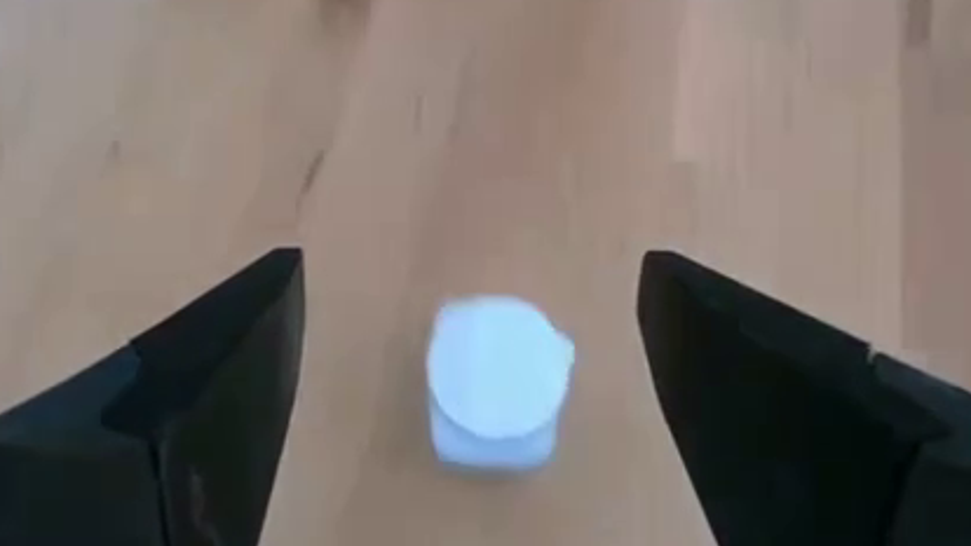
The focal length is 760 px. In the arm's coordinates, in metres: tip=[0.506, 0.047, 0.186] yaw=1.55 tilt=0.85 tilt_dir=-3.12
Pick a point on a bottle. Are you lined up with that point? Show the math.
Bottle: at (496, 380)
Going straight down, the gripper lands at: (456, 418)
Gap right in the picture ≈ 0.011 m
Gap up in the picture ≈ 0.010 m
Picture right, in the arm's axes = (cos(yaw), sin(yaw)) = (cos(1.55), sin(1.55)) = (0.021, 1.000)
Picture up, in the arm's axes = (-sin(yaw), cos(yaw)) = (-1.000, 0.021)
Move = gap right × picture right + gap up × picture up = 0.011 × (0.021, 1.000) + 0.010 × (-1.000, 0.021) = (-0.010, 0.011) m
Goal = tip + move = (0.506, 0.047) + (-0.010, 0.011) = (0.496, 0.058) m
Distance to move = √((-0.010)² + 0.011²) = 0.015 m
Lined up (within 0.02 m)? 0.015 < 0.02, so yes
